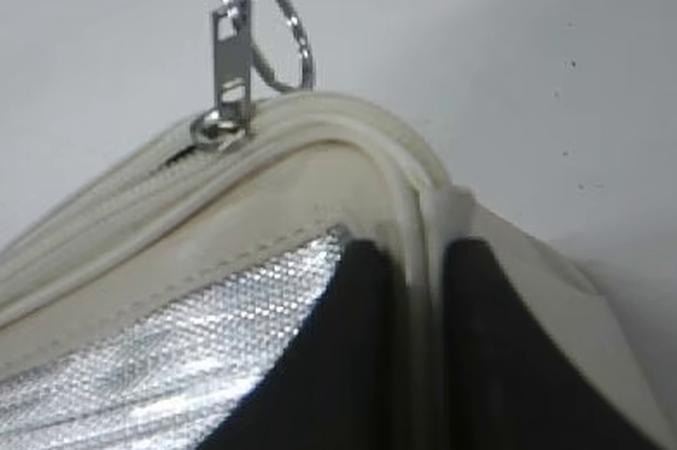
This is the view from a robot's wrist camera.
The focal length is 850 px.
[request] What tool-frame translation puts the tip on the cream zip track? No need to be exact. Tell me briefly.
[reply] Approximately 4 centimeters left, 1 centimeter up and 2 centimeters forward.
